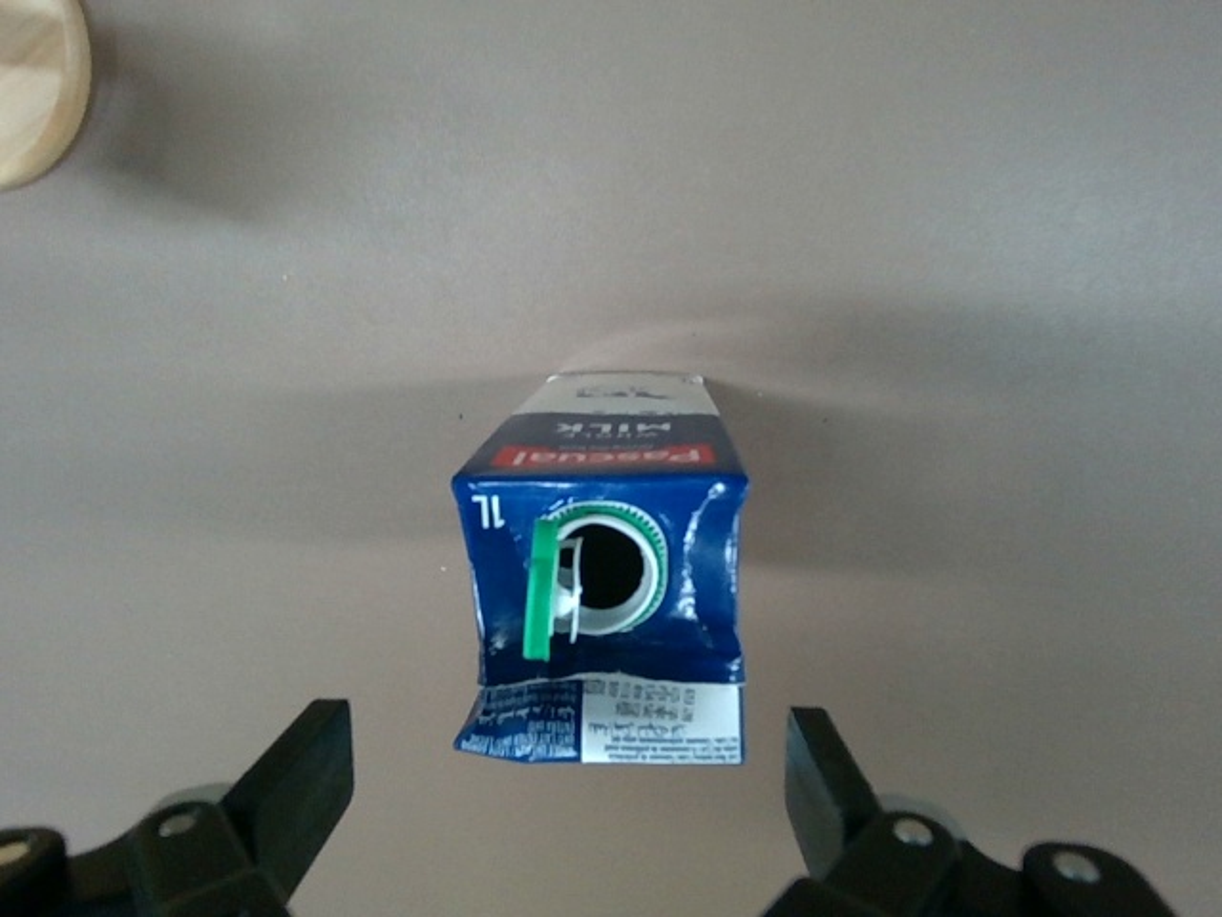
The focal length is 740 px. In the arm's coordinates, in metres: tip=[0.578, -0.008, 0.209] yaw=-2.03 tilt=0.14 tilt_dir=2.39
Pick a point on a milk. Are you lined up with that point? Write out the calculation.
Milk: at (602, 554)
Where the gripper would land: (575, 714)
Error right in the image ≈ 0.006 m
Error up in the image ≈ 0.037 m
Image right, in the arm's axes = (cos(yaw), sin(yaw)) = (cos(-2.03), sin(-2.03)) = (-0.443, -0.896)
Image up, in the arm's axes = (-sin(yaw), cos(yaw)) = (0.896, -0.443)
Move = error right × image right + error up × image up = 0.006 × (-0.443, -0.896) + 0.037 × (0.896, -0.443) = (0.030, -0.022) m
Goal = tip + move = (0.578, -0.008) + (0.030, -0.022) = (0.608, -0.030) m
Length of the move = √(0.030² + (-0.022)²) = 0.037 m
Lined up (within 0.02 m)? 0.037 ≥ 0.02, so no
